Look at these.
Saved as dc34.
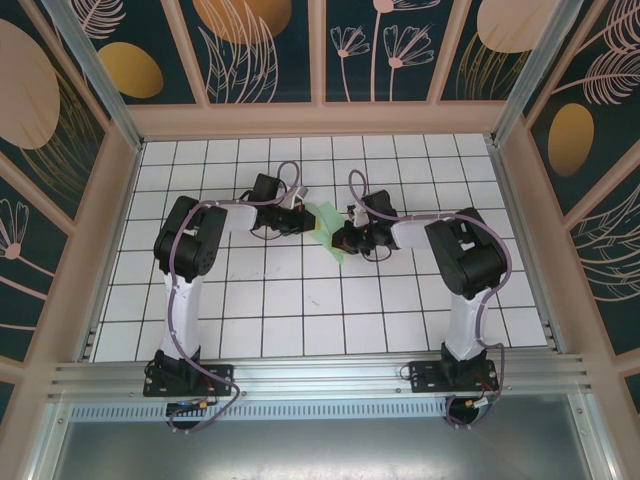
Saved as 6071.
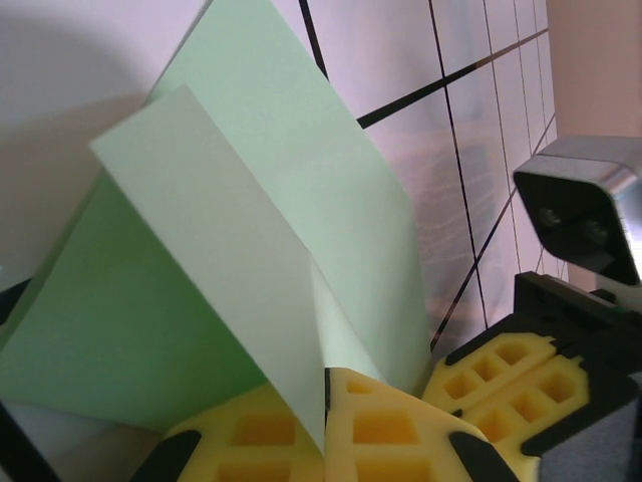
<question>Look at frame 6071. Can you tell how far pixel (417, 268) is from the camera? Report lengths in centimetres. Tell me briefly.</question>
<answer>It's 16.2 cm away.</answer>
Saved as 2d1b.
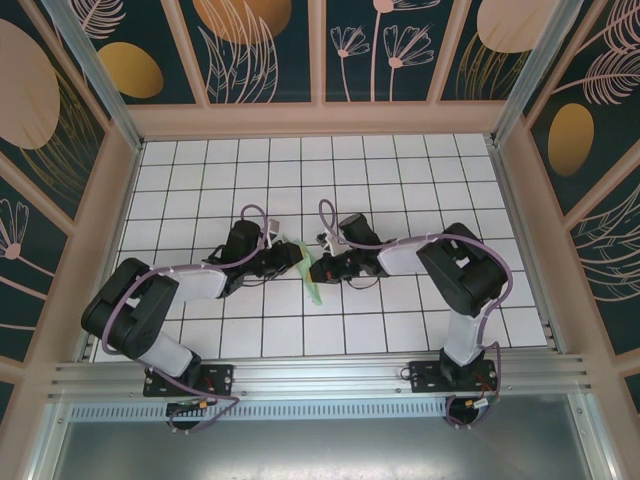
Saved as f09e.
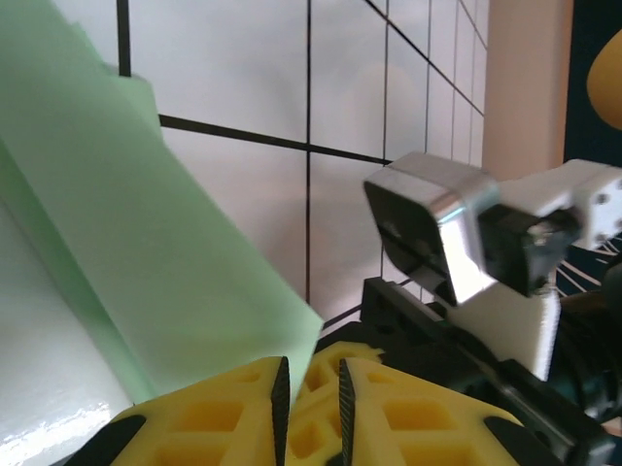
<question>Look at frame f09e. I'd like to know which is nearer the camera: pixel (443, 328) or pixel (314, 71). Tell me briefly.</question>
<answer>Looks like pixel (443, 328).</answer>
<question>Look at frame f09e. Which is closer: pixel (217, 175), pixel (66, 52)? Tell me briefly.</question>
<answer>It's pixel (66, 52).</answer>
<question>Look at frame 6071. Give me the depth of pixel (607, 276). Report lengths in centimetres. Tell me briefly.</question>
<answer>Depth: 13.5 cm.</answer>
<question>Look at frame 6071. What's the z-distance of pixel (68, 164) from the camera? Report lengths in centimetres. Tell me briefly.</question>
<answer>About 6.1 cm from the camera.</answer>
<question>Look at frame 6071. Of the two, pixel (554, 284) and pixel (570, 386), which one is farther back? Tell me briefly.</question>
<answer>Pixel (554, 284), I'd say.</answer>
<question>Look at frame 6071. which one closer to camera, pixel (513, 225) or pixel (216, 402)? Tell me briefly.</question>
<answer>Should be pixel (216, 402).</answer>
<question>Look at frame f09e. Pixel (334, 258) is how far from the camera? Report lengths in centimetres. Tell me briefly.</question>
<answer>I'd say 23.0 cm.</answer>
